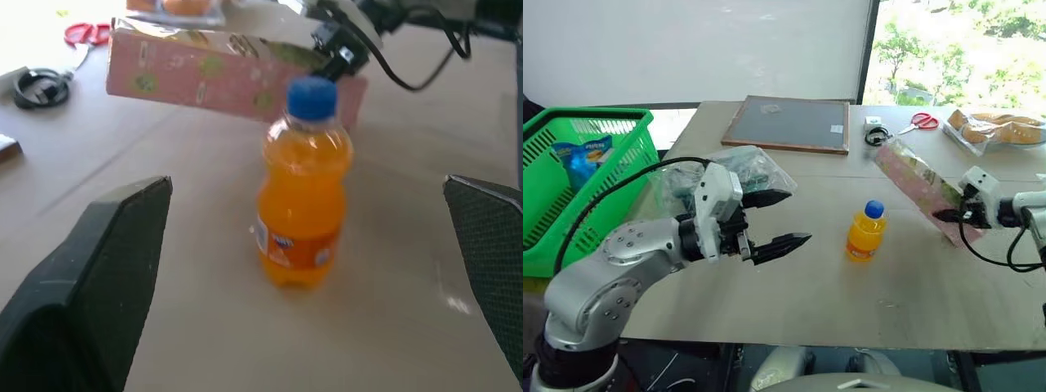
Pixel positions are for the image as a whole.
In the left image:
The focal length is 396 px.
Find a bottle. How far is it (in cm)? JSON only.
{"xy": [300, 195], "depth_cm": 22.4}
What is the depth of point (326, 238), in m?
0.24
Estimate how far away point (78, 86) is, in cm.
51.0
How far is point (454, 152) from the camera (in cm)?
41.1
